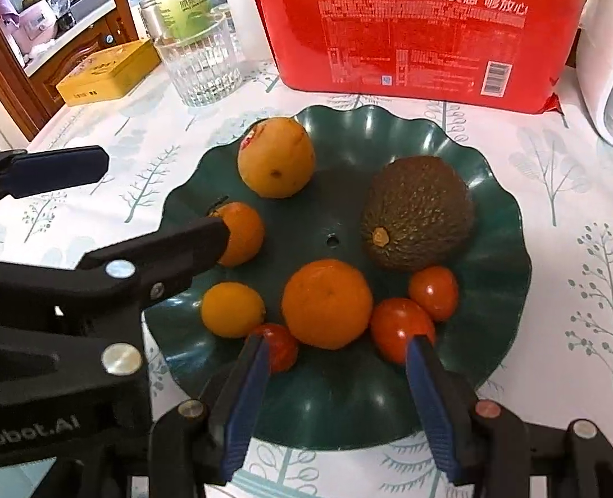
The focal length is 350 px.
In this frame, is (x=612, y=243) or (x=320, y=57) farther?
(x=320, y=57)

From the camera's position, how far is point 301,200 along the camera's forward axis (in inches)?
9.37

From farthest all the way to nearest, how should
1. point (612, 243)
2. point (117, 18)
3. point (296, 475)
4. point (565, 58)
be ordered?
point (117, 18) → point (565, 58) → point (612, 243) → point (296, 475)

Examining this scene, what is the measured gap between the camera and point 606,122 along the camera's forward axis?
0.220 metres

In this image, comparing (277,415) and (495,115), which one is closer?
(277,415)

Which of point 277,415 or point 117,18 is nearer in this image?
point 277,415

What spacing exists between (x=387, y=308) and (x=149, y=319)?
0.137 m

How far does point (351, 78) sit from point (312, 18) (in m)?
0.072

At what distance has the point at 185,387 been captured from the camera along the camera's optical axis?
0.531 feet

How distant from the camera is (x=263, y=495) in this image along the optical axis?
151 millimetres

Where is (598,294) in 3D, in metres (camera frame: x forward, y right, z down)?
(0.167, 0.194, 0.031)

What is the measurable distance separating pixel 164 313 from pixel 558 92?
0.434 m

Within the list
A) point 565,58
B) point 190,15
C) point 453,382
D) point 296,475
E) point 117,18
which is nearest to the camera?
point 453,382

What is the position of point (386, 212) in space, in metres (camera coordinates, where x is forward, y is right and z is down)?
(0.162, 0.038, -0.018)

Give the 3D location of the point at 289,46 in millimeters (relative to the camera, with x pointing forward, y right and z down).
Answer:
(276, -20, -184)

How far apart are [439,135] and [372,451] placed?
0.702ft

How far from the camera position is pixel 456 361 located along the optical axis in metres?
0.156

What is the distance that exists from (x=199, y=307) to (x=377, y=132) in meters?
0.180

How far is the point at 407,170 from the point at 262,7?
0.213 metres

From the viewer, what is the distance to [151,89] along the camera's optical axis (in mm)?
402

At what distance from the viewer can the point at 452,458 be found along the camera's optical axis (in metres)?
0.063

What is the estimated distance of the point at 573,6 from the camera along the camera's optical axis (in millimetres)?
152

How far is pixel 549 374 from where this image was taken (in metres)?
0.153
